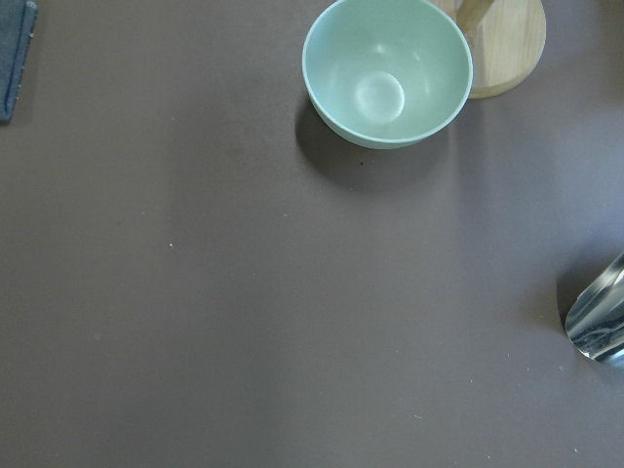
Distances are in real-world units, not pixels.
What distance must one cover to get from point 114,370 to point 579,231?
402 millimetres

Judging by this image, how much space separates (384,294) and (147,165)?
0.749 feet

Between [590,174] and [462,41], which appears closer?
[462,41]

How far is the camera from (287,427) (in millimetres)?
348

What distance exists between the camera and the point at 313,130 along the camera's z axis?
15.70 inches

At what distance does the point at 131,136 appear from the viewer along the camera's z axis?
0.390m

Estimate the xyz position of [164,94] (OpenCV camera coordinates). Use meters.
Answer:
(-0.132, -0.123, 0.399)

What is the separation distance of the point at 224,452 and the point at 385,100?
31.8 centimetres

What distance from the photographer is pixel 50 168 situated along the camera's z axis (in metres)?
0.381

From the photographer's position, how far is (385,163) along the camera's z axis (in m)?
0.395

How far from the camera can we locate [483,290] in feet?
1.233

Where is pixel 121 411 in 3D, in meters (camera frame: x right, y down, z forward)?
(-0.147, 0.137, 0.344)

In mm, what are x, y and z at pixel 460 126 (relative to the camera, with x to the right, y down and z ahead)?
(133, -96, 406)

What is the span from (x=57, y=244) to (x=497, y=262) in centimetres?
36.6

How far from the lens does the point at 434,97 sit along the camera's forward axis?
1.255 feet

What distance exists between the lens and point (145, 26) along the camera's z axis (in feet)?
1.352

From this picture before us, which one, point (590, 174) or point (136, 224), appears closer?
point (136, 224)

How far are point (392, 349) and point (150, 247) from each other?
21.4 centimetres

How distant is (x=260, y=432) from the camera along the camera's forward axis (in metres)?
0.346

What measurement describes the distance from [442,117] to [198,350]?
0.266m

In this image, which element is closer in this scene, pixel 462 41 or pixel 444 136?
pixel 462 41
